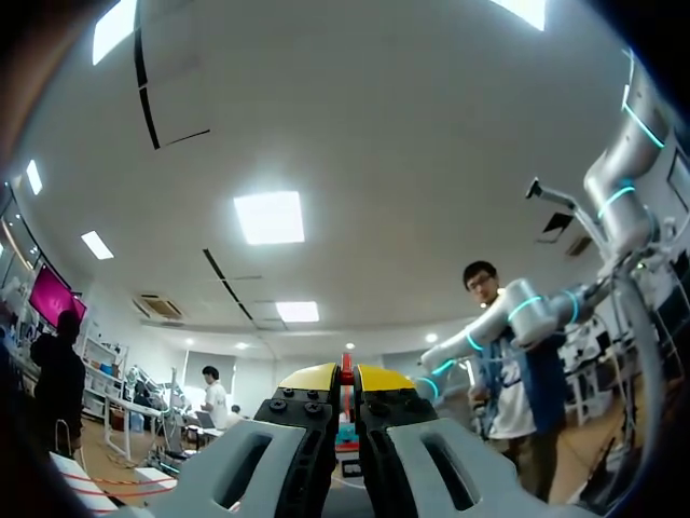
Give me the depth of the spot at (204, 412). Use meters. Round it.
about 1.74 meters
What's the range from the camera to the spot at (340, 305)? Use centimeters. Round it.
about 328 centimeters
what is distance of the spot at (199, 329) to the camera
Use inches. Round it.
about 143 inches
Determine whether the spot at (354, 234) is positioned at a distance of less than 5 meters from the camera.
yep
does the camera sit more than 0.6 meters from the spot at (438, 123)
yep
